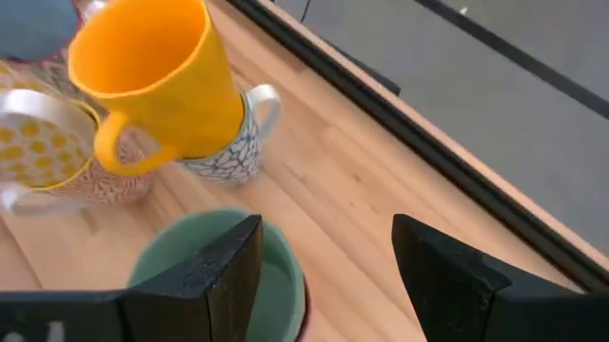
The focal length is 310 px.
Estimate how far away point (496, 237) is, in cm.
30.9
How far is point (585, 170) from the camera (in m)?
1.168
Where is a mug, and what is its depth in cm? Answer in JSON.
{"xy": [148, 66], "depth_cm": 22.4}
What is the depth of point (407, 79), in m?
1.356
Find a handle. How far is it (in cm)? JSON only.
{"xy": [117, 123], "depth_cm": 18.1}
